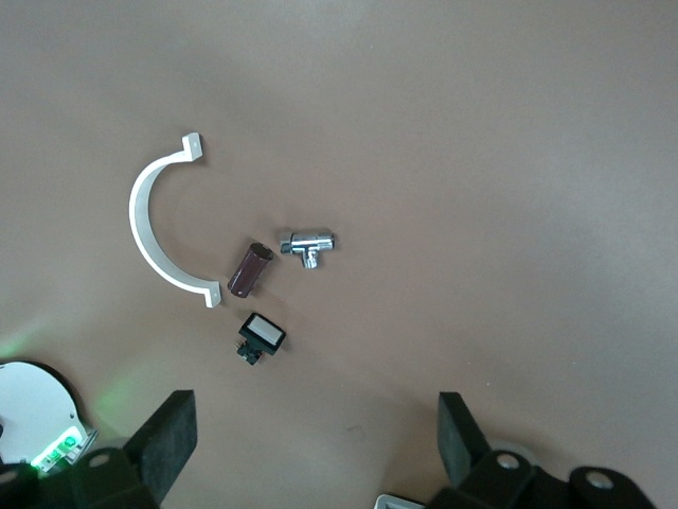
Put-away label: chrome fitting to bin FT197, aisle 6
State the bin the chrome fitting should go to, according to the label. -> Bin FT197
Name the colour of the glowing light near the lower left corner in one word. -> Green
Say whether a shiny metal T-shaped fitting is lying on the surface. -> Yes, a shiny metal T-shaped fitting is lying there.
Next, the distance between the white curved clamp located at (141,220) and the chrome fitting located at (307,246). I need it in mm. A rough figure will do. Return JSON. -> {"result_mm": 204}
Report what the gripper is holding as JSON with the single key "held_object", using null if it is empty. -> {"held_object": null}
